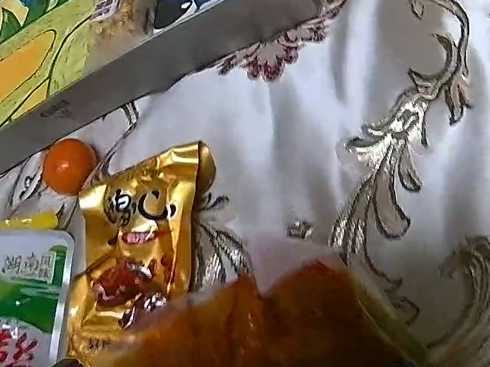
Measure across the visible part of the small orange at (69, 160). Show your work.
Real span ≈ 3.5 cm
Edges: (52, 191), (81, 140)
Span in pixels = √((81 - 52)² + (191 - 140)²) = 59 px
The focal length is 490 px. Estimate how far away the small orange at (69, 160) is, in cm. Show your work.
Depth = focal length · real span / span in pixels = 490 · 3.5 / 59 = 29.1 cm
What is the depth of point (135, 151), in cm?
22.7
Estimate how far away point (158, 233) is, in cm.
19.9
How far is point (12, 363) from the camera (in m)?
0.205
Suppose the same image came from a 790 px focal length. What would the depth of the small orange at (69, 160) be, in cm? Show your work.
Depth = focal length · real span / span in pixels = 790 · 3.5 / 59 = 46.9 cm
